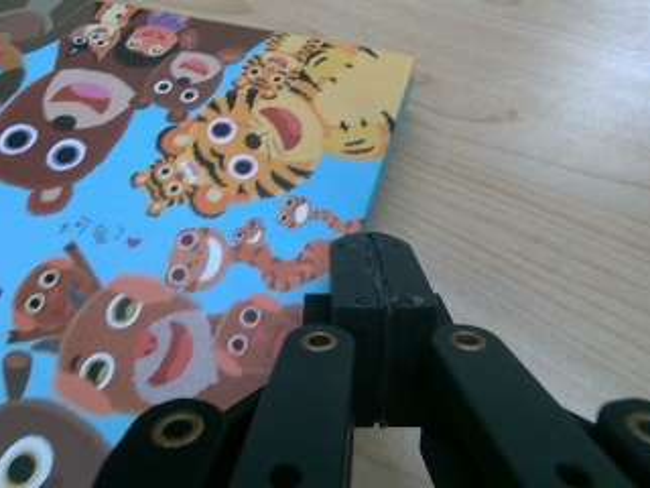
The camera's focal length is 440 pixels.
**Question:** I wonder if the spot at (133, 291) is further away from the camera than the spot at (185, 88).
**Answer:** nope

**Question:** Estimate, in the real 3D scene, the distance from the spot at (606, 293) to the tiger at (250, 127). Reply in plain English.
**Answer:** Going straight from the spot at (606, 293) to the tiger at (250, 127) covers 119 mm.

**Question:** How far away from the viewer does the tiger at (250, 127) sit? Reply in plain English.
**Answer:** The tiger at (250, 127) appears at a camera distance of 144 mm.

